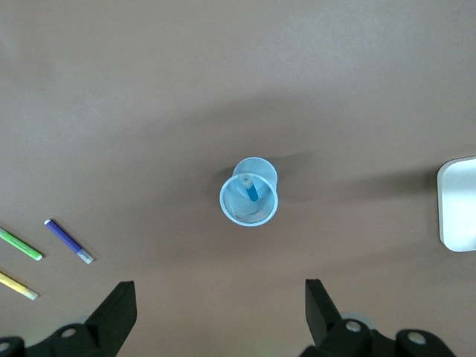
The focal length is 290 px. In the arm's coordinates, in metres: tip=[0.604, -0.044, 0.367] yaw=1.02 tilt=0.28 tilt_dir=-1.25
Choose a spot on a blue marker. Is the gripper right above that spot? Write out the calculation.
Blue marker: at (253, 189)
Going straight down, the gripper lands at: (268, 147)
Offset right in the picture ≈ -0.025 m
Offset up in the picture ≈ -0.073 m
Picture right, in the arm's axes = (cos(yaw), sin(yaw)) = (cos(1.02), sin(1.02)) = (0.523, 0.852)
Picture up, in the arm's axes = (-sin(yaw), cos(yaw)) = (-0.852, 0.523)
Move = offset right · picture right + offset up · picture up = -0.025 · (0.523, 0.852) + (-0.073) · (-0.852, 0.523) = (0.049, -0.059) m
Target = tip + move = (0.604, -0.044) + (0.049, -0.059) = (0.653, -0.103) m
Length of the move = √(0.049² + (-0.059)²) = 0.077 m
Lined up (within 0.02 m)? 0.077 ≥ 0.02, so no
